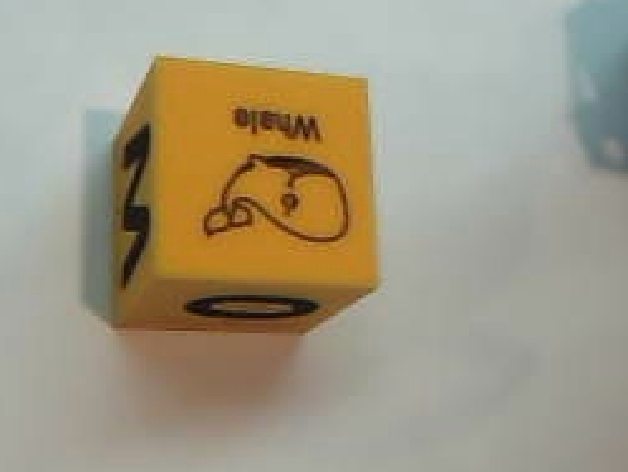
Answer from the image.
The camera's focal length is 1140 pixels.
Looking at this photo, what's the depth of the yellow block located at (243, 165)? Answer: About 24.9 cm from the camera.
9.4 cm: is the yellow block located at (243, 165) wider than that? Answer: No.
